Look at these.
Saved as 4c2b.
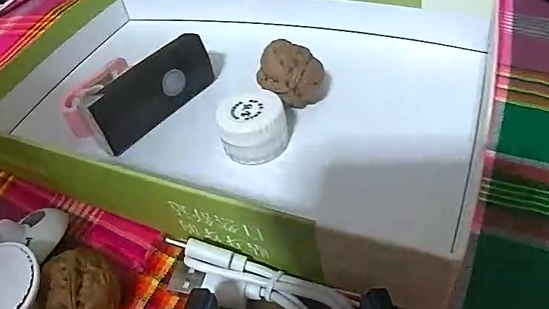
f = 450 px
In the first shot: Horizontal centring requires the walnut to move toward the right.
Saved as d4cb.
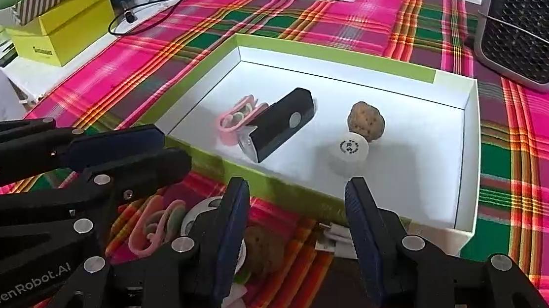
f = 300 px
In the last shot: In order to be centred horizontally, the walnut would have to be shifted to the left.
